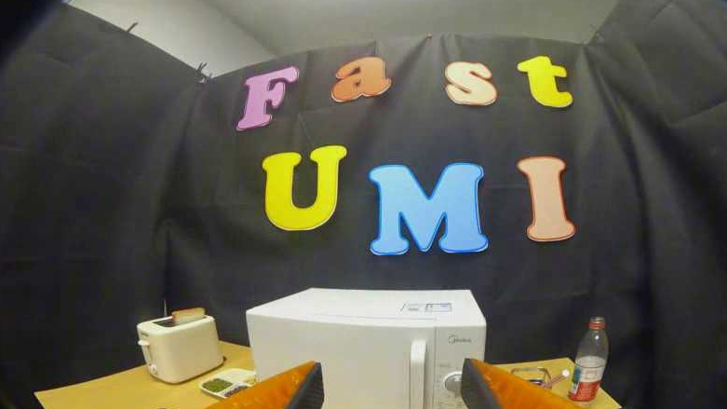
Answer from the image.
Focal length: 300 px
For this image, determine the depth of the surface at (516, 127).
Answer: 34.7 in
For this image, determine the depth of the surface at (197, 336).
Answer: 23.4 in
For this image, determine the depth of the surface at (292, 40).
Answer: 90.0 in
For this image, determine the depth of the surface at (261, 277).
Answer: 37.3 in
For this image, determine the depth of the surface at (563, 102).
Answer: 34.2 in
